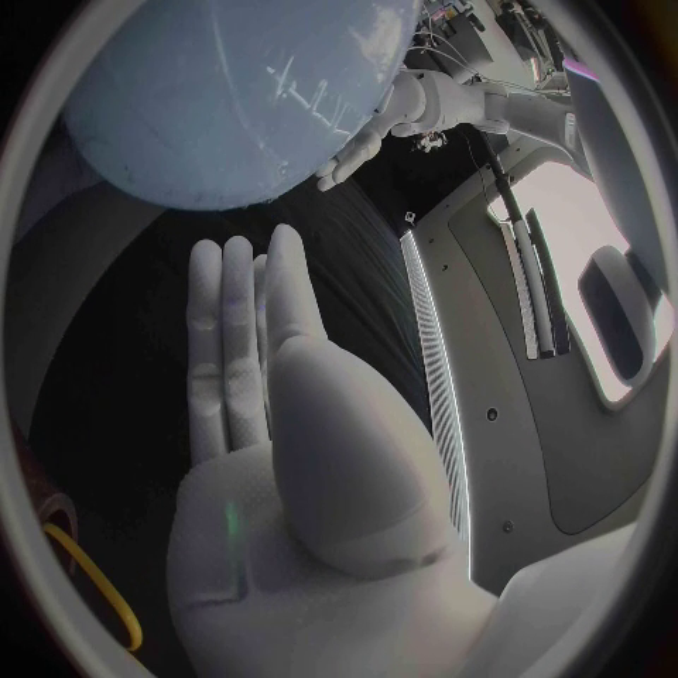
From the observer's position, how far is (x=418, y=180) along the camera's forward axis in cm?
206.4

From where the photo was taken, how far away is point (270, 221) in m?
0.826

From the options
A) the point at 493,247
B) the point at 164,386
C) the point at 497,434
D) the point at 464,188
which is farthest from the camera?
the point at 464,188

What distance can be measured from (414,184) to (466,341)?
6.050 feet

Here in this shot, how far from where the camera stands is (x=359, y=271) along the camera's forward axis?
129.6cm

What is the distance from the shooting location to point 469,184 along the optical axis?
5.857 feet

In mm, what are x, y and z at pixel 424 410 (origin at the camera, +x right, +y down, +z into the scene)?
(721, 457, 1361)

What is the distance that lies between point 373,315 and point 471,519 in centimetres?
131.6

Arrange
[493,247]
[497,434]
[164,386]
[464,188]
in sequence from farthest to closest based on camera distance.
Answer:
[464,188], [493,247], [497,434], [164,386]

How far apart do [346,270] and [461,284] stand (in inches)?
48.00

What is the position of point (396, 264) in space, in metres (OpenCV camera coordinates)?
(0.708, -0.662, 2.009)

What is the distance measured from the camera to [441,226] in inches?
79.03

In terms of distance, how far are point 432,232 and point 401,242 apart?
1.788 ft

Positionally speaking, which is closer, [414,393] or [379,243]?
[414,393]

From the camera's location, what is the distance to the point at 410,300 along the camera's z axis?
1.942 metres

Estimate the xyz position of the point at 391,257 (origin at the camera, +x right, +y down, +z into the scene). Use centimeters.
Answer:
(65.8, -72.3, 199.9)

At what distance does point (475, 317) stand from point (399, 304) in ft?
2.272

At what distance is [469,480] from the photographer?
3.151ft

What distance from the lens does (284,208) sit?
93.2 cm

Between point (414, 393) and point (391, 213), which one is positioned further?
point (391, 213)

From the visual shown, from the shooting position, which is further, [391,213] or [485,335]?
[391,213]

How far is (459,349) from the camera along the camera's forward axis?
140.1cm

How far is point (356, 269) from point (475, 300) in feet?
3.642
